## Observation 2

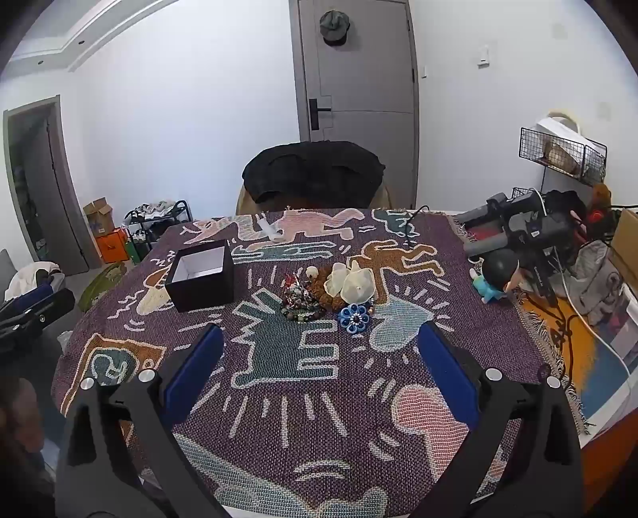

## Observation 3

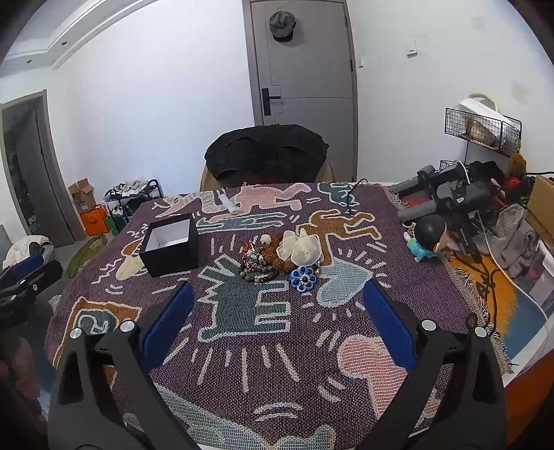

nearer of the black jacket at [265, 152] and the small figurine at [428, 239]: the small figurine
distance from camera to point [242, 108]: 1.59 m
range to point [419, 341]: 0.06 m
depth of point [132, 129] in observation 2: 1.48 m
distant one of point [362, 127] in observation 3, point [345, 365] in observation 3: point [362, 127] in observation 3
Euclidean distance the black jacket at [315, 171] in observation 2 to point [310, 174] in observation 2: 0.02 m
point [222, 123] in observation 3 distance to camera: 1.65 m
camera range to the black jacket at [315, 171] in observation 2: 0.79 m
